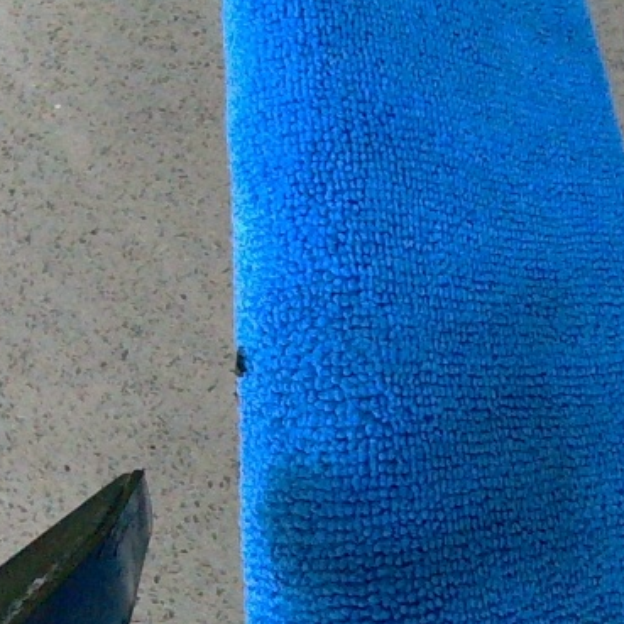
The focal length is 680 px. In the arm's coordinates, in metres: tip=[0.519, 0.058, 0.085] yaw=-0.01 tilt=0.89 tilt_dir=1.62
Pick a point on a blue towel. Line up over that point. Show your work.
Blue towel: at (470, 477)
Going straight down, the gripper lands at: (409, 510)
Error right in the image ≈ 0.011 m
Error up in the image ≈ 0.006 m
Image right, in the arm's axes = (cos(yaw), sin(yaw)) = (cos(-0.01), sin(-0.01)) = (1.000, -0.010)
Image up, in the arm's axes = (-sin(yaw), cos(yaw)) = (0.010, 1.000)
Move = error right * image right + error up * image up = 0.011 * (1.000, -0.010) + 0.006 * (0.010, 1.000) = (0.011, 0.006) m
New position = tip + move = (0.519, 0.058) + (0.011, 0.006) = (0.530, 0.064) m
Distance to move = sqrt(0.011^2 + 0.006^2) = 0.013 m
Lined up to begin with (within 0.02 m)? 0.013 < 0.02, so yes
